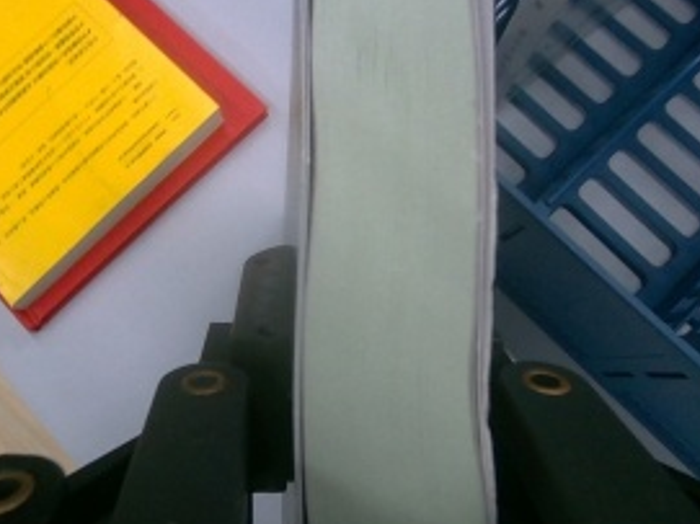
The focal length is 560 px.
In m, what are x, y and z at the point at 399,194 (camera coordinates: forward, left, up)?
(0.070, -0.006, 0.008)

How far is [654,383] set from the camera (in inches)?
9.92

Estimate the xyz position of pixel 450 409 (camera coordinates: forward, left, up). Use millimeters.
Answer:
(69, -12, -18)

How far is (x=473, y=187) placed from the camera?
7.1 cm

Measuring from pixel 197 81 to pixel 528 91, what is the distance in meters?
0.185

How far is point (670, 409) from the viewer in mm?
260

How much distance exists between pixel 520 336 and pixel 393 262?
0.249 meters

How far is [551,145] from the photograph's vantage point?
1.050 ft

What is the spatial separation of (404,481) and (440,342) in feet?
0.057

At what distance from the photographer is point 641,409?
28.3 centimetres

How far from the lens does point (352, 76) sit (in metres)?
0.071

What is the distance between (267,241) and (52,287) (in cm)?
11.6

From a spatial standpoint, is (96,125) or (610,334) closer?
(610,334)

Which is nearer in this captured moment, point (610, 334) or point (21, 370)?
point (610, 334)

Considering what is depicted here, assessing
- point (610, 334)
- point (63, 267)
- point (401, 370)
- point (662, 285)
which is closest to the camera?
point (401, 370)

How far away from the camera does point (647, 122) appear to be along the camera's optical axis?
12.64 inches

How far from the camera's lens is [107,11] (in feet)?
0.944

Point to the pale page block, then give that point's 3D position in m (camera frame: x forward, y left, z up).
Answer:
[386, 202], at (0.070, -0.004, 0.007)

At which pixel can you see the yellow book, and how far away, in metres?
[1, 109], 0.276 metres
